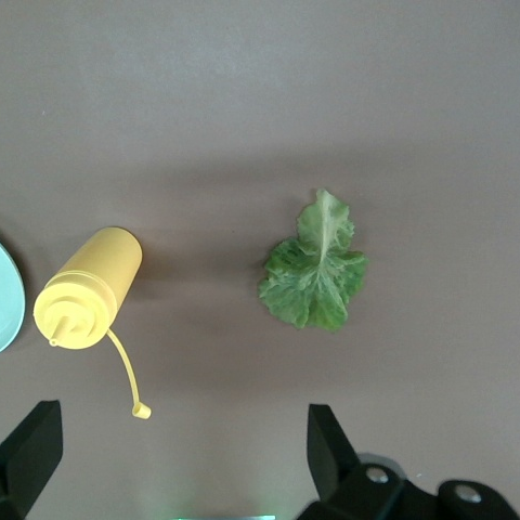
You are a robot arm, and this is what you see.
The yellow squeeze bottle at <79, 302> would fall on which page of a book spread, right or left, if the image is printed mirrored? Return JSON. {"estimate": "right"}
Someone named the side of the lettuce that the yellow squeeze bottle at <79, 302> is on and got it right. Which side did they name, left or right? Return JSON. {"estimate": "left"}
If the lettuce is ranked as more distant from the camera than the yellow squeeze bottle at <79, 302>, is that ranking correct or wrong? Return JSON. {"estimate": "correct"}
